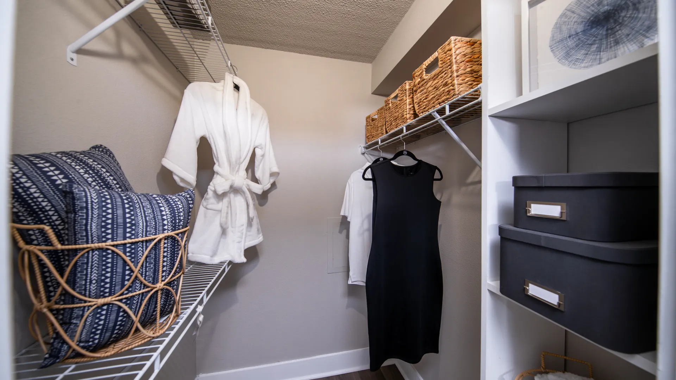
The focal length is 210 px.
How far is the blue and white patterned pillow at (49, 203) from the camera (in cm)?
41.6
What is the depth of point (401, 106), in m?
1.164
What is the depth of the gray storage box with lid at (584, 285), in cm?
40.9
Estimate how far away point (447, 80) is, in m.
0.806
